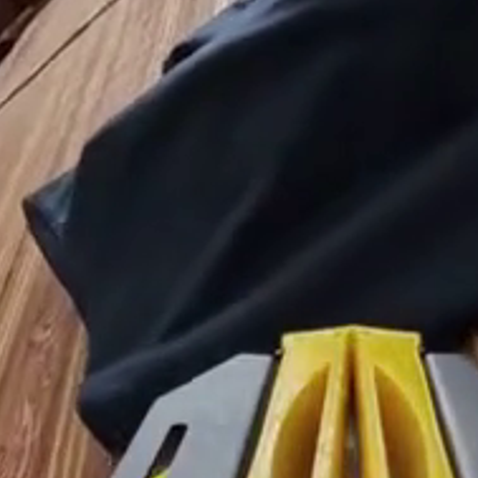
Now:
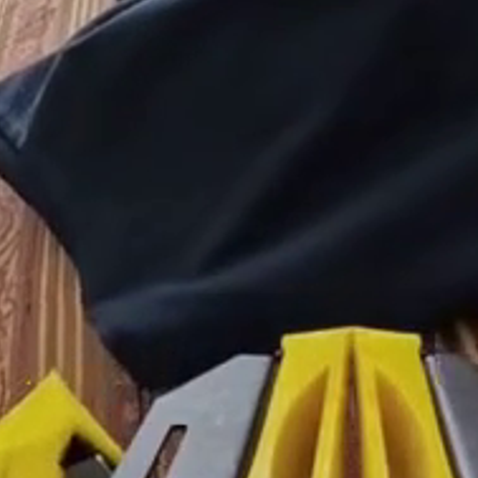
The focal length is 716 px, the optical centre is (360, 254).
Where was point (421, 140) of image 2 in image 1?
[350, 199]
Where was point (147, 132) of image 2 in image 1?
[143, 215]
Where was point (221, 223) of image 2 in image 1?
[184, 295]
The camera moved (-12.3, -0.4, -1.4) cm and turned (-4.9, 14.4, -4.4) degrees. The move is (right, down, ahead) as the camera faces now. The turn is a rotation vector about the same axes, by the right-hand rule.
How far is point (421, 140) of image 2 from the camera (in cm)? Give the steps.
In image 1: (350, 199)
Lens distortion: small
Corrected for the turn = (350, 199) rotated by (4.9, -14.4, 4.4) degrees = (171, 126)
Disparity in x = 171 - 421 = -250 px
Pixels from centre = 171 - 360 = -189 px
Depth = (focal length · move right - pixels from centre · move ahead) / disparity = (716 · (-12.3) - (-189) · (-1.4)) / (-250) = (-8806.8 - 264.6) / (-250) = -9071.4 / (-250) = 36.3 cm
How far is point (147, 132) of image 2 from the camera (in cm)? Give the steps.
In image 1: (143, 215)
Lens distortion: too large to triangulate
Depth ≈ 43.1 cm
